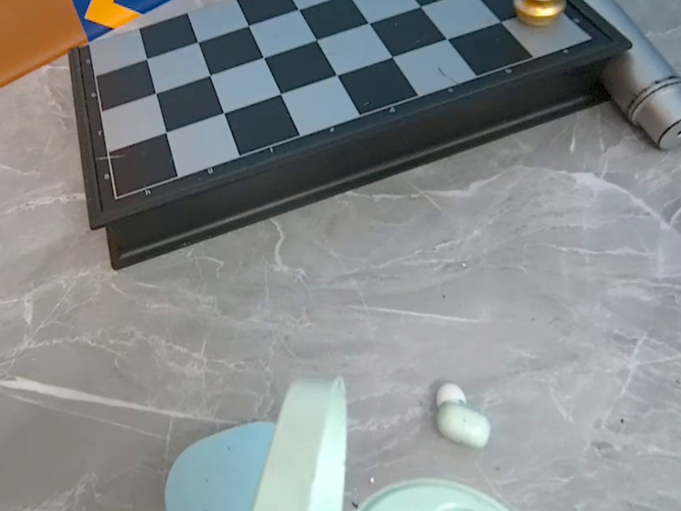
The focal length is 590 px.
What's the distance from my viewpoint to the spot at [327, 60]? 361 millimeters.
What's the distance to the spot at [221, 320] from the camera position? 309 millimeters.
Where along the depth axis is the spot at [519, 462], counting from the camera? 270 millimeters.
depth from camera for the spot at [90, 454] 272 millimeters.
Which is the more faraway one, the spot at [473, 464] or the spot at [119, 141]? The spot at [119, 141].
